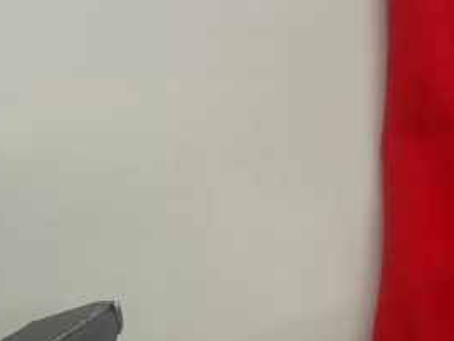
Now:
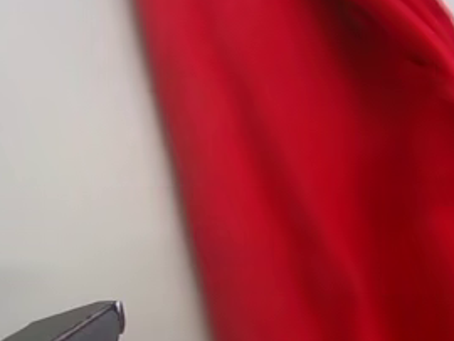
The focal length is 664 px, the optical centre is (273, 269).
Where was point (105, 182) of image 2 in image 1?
[340, 19]
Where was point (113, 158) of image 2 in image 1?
[341, 4]
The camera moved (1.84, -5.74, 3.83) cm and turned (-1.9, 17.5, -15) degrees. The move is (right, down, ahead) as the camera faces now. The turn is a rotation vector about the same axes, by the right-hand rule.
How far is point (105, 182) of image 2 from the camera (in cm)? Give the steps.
In image 1: (340, 19)
Lens distortion: small
With the camera's turn undone = (340, 19) rotated by (1.9, -17.5, 15) degrees = (204, -7)
Shift in y = -7 - 182 = -189 px
Pixels from centre = -7 - 269 = -276 px
Depth = (focal length * move down - pixels from centre * move ahead) / shift = (664 * (-5.74) - (-276) * 3.83) / (-189) = (-3811.36 - (-1057.08)) / (-189) = -2754.28 / (-189) = 14.6 cm
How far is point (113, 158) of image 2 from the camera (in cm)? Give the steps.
In image 1: (341, 4)
Lens distortion: small
With the camera's turn undone = (341, 4) rotated by (1.9, -17.5, 15) degrees = (209, -21)
Shift in y = -21 - 158 = -179 px
Pixels from centre = -21 - 269 = -290 px
Depth = (focal length * move down - pixels from centre * move ahead) / shift = (664 * (-5.74) - (-290) * 3.83) / (-179) = (-3811.36 - (-1110.7)) / (-179) = -2700.66 / (-179) = 15.1 cm
